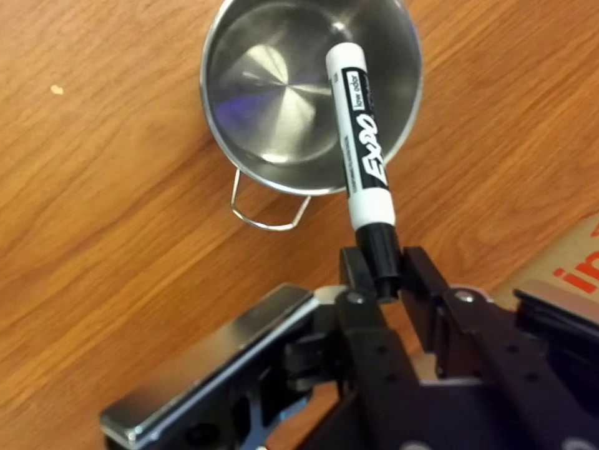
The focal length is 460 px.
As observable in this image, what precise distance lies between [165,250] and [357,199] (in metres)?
0.129

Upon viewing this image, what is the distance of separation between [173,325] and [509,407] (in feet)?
0.717

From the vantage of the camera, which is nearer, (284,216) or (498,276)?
(284,216)

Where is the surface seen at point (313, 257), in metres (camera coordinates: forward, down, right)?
(0.273, 0.019, 0.008)

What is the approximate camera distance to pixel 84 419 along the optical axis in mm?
273

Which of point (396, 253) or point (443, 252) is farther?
point (443, 252)

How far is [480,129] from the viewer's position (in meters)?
0.272

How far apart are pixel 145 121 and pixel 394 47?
129 mm

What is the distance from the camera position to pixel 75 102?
0.756 feet

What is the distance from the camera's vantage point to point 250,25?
0.766 feet

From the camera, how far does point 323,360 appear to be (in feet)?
0.399

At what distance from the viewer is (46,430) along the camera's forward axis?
27.1cm

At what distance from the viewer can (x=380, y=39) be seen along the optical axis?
20.5 cm

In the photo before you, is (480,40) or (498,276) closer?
(480,40)

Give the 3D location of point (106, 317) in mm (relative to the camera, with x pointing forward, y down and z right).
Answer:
(260, 52, -109)

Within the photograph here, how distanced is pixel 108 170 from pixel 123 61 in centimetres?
5.5

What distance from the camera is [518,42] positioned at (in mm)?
263
